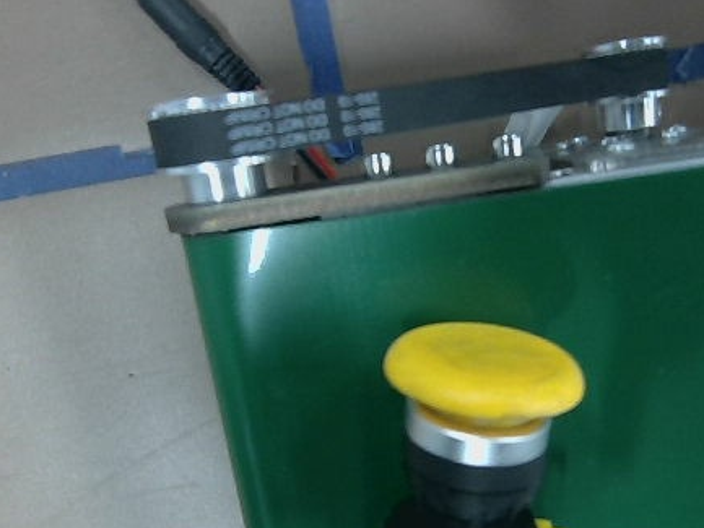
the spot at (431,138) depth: 22 centimeters.
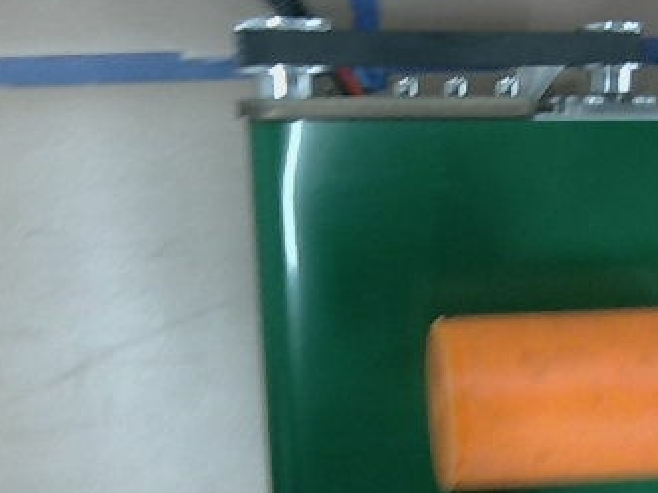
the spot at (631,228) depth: 26 centimeters.
